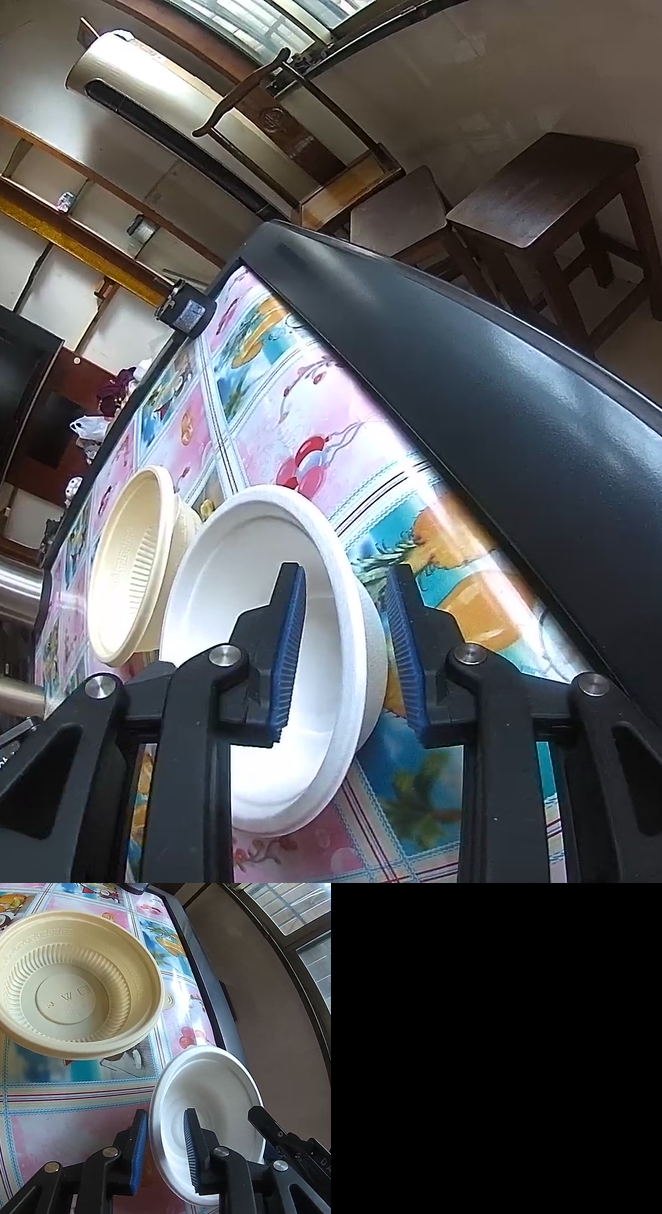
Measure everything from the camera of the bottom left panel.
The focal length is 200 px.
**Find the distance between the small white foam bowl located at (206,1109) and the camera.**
Close to 189 mm.

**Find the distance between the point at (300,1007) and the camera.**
Close to 751 mm.

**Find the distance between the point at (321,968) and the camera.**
Close to 761 mm.

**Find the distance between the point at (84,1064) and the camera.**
Close to 144 mm.

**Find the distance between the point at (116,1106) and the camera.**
Close to 146 mm.

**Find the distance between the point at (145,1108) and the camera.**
Close to 159 mm.

